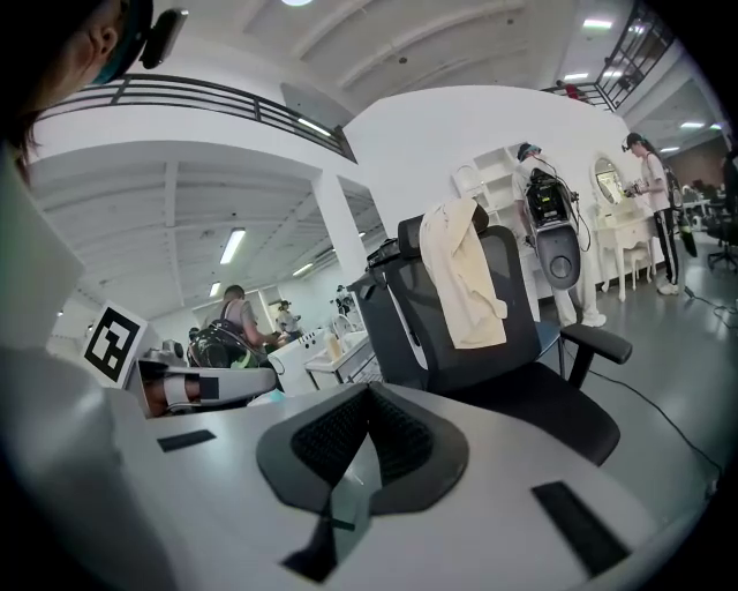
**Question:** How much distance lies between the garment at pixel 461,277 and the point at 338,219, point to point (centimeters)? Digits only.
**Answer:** 155.1

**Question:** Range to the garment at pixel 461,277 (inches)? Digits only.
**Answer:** 21.0

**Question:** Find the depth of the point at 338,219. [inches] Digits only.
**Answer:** 68.2

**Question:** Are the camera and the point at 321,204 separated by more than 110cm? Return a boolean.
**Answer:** True

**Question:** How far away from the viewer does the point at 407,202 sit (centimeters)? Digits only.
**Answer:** 217.2

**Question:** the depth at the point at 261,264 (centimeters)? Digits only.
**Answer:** 435.4

